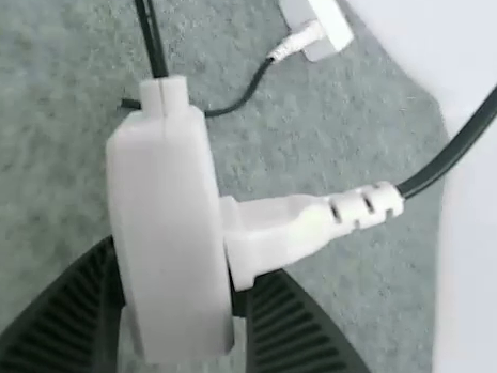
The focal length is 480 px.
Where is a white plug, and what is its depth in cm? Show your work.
Location: (307, 3)
Edges: (289, 28), (336, 1)
Size in pixels = sqrt((336 - 289)^2 + (28 - 1)^2) = 54 px
Physical size: about 4.0 cm
Distance = focal length * physical size / size in pixels = 480 * 4.0 / 54 = 35.6 cm
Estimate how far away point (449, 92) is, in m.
0.492
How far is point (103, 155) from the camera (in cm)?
21.8
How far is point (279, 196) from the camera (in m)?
0.305
